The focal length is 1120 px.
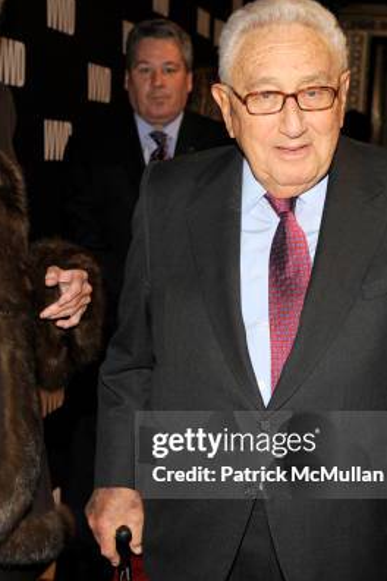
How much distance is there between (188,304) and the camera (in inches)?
72.6

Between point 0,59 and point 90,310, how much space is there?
5.82 ft

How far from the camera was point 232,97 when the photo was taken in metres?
1.84

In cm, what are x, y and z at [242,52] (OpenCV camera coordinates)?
(8, -38, 180)

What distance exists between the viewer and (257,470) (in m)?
1.79

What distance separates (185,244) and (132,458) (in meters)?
0.39

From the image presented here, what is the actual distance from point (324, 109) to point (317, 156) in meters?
0.07

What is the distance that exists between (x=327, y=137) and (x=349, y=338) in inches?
12.6

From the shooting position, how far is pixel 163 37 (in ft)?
11.8

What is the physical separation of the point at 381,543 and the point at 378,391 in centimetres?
26

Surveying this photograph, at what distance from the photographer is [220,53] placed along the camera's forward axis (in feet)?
6.13

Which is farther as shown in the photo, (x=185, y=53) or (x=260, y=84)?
(x=185, y=53)

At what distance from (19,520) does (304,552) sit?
474 mm

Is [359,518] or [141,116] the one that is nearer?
[359,518]

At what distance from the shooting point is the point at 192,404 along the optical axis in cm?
184

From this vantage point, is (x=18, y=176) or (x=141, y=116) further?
(x=141, y=116)

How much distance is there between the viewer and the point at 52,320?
2.06 m

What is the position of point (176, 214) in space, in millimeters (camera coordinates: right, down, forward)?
(-29, -129, 1925)

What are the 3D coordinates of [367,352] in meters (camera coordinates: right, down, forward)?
(0.27, 0.10, 1.75)

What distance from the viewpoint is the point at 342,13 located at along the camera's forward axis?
12166 millimetres

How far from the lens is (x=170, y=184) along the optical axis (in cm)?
196
